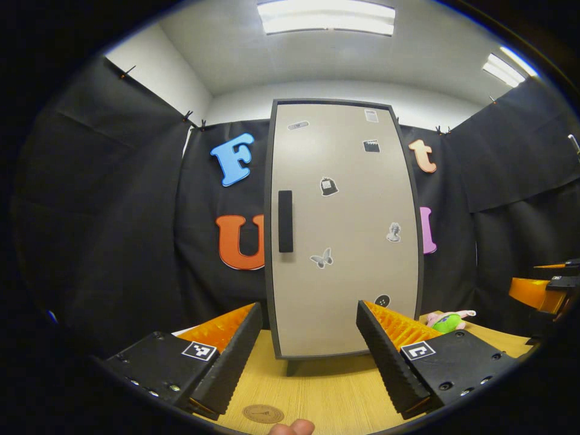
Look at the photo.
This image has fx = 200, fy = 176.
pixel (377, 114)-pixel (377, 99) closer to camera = pixel (377, 114)
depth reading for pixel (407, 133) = 102.2cm
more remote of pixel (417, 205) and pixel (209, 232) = pixel (209, 232)
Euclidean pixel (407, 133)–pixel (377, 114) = 81.5cm
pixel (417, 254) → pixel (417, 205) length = 14.4cm
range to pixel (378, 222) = 41.8cm
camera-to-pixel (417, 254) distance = 39.5cm
